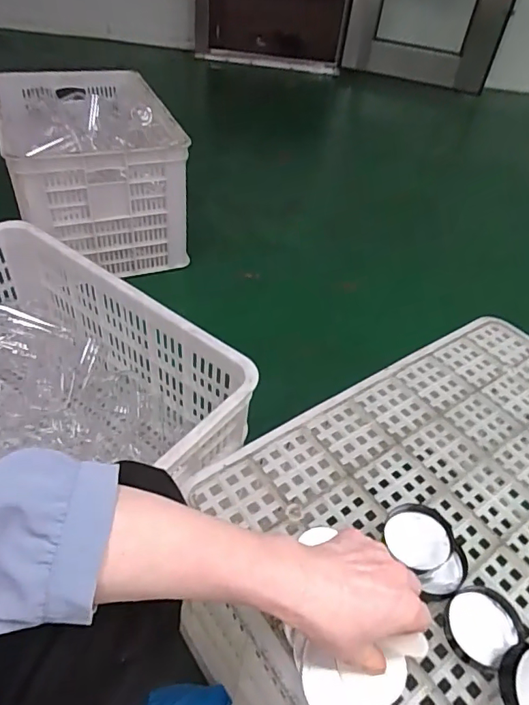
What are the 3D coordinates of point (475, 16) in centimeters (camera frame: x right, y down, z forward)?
(93.3, -149.1, 216.8)

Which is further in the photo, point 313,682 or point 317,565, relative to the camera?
point 313,682

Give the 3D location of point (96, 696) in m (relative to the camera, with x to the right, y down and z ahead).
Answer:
(-0.135, 0.275, 0.400)

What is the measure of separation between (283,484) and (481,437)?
0.848ft

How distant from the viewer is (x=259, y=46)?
2.345 m

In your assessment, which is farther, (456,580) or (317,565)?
(456,580)

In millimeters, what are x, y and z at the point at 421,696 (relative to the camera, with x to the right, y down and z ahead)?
(130, 285, 418)

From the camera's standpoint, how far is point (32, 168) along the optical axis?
1003 millimetres

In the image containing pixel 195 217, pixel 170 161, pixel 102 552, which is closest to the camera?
pixel 102 552

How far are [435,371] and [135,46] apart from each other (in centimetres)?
242.1

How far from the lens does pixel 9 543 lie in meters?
0.313

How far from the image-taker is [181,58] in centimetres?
239.6

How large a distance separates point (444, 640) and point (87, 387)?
755 millimetres

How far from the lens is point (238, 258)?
1.513 m

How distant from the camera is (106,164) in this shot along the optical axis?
106.3 cm

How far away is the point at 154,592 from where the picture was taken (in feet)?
1.122

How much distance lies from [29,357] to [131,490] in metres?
0.667

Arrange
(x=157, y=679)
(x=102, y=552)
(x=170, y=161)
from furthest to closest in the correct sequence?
1. (x=170, y=161)
2. (x=157, y=679)
3. (x=102, y=552)

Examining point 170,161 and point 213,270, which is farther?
point 213,270

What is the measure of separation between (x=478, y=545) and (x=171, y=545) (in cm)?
34.1

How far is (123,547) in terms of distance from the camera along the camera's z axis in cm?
33.3

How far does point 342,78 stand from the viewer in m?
2.472

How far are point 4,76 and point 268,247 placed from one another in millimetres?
820
